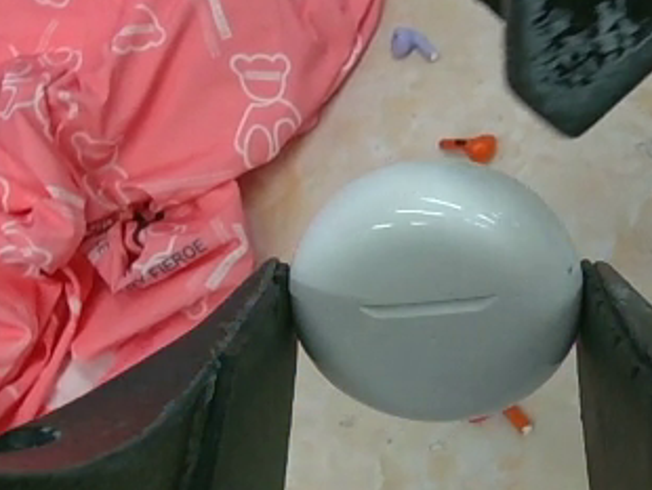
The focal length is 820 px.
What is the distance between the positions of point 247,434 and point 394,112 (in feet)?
1.186

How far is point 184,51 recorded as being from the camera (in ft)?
1.490

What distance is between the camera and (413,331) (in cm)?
12.8

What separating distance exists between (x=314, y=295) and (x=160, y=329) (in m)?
0.332

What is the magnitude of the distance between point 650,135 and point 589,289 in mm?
268

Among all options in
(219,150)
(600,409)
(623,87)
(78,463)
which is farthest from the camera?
(219,150)

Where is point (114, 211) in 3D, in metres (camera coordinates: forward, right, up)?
(0.471, -0.115, 0.019)

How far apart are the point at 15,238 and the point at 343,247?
345 mm

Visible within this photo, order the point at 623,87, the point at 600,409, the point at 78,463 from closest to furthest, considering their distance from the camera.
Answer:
1. the point at 78,463
2. the point at 623,87
3. the point at 600,409

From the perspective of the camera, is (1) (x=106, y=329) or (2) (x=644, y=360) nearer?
(2) (x=644, y=360)

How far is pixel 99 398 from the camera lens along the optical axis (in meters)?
0.096

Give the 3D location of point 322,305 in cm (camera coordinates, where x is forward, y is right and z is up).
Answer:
(13.1, 0.0, -0.9)

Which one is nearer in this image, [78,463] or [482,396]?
[78,463]

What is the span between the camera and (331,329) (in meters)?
0.132

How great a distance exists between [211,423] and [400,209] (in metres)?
0.044

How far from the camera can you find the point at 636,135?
14.61 inches

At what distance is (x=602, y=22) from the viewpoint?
0.092 metres

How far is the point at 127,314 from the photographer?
45.1 cm

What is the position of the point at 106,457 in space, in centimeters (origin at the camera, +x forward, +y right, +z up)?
(7.3, -1.8, -1.8)

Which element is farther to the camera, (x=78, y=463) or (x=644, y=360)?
(x=644, y=360)

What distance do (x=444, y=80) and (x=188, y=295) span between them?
7.01 inches

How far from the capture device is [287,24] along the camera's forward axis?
1.483 feet

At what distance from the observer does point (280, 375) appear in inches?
5.20
